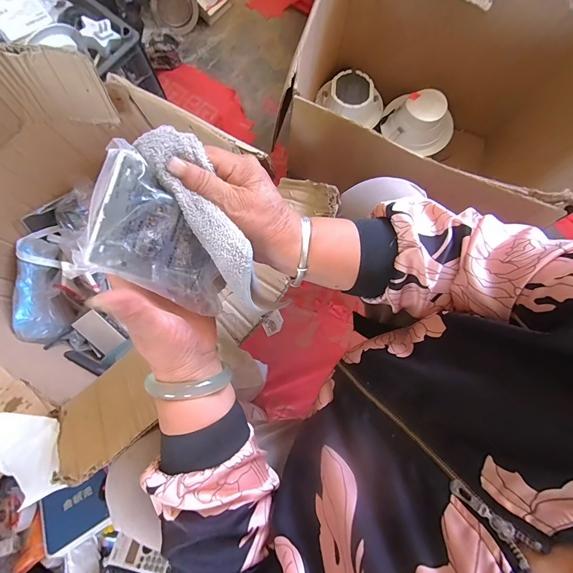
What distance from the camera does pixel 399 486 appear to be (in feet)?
0.714

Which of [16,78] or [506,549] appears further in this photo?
[16,78]

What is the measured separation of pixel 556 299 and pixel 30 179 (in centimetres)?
78.3

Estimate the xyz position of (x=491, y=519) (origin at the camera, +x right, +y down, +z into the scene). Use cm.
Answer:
(10.3, 11.7, 16.1)

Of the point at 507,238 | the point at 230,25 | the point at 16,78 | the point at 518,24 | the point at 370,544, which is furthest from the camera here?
the point at 230,25

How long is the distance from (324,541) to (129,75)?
914 mm

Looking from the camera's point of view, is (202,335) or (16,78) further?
(16,78)

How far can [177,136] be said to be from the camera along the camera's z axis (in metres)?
0.234

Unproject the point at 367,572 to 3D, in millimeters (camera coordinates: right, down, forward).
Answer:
(47, 168, 188)

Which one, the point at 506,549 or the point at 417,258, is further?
the point at 417,258

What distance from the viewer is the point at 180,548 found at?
0.835 feet

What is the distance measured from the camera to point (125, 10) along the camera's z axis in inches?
34.43

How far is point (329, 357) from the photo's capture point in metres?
0.804

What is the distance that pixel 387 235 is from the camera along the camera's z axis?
286 mm

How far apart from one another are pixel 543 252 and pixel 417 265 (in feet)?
0.287

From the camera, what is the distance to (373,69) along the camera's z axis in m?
0.969

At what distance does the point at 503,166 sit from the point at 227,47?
927mm

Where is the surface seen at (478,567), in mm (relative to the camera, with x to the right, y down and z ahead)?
(92, 134, 153)

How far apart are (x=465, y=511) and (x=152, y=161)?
29.3 centimetres

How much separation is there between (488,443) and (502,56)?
0.969 metres

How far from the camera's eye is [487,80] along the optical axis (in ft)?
2.792

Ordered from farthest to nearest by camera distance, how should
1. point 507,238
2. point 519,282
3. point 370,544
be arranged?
point 507,238 > point 519,282 > point 370,544

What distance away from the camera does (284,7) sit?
1020mm
